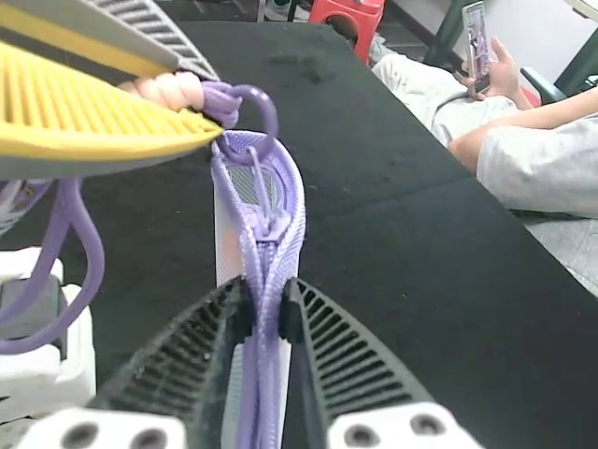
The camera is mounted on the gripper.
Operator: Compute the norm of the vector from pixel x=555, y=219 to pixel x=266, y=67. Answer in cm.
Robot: about 46.2cm
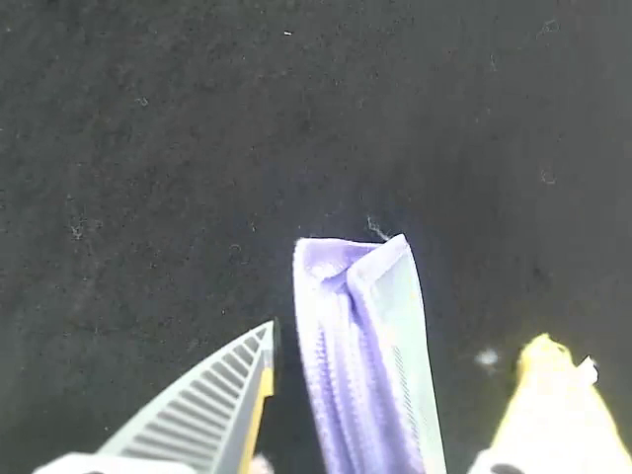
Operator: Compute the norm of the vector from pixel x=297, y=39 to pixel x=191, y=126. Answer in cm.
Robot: about 7.8cm
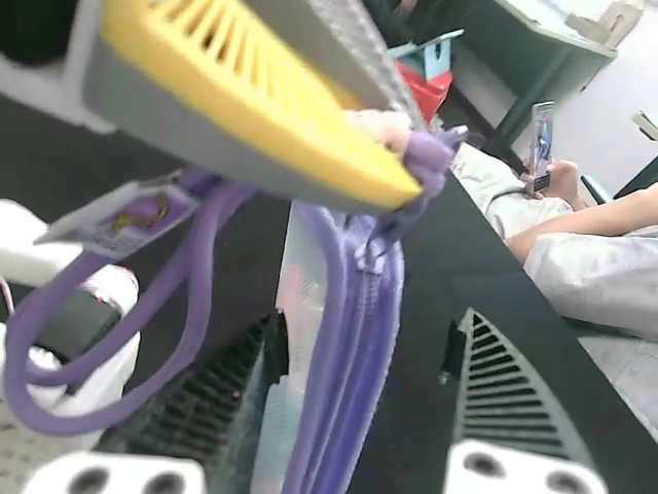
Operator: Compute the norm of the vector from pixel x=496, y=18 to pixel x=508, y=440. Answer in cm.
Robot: about 306.1cm
